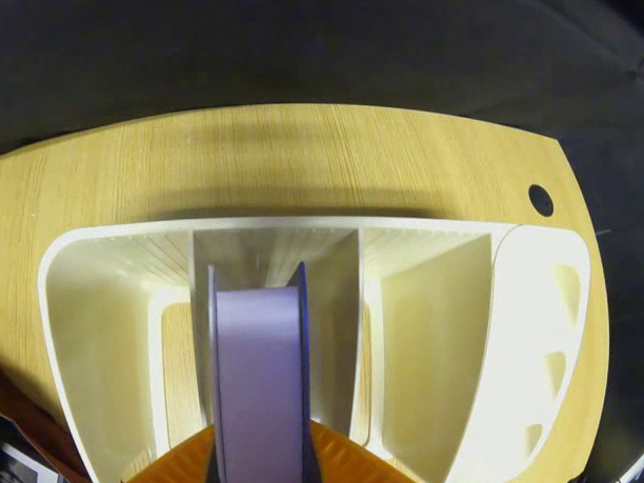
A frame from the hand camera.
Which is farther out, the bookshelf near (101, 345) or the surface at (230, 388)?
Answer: bookshelf near (101, 345)
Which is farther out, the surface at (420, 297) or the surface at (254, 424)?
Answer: surface at (420, 297)
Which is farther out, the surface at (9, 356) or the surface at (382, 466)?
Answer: surface at (9, 356)
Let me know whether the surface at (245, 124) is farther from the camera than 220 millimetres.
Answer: yes
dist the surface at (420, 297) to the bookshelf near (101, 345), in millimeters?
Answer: 246
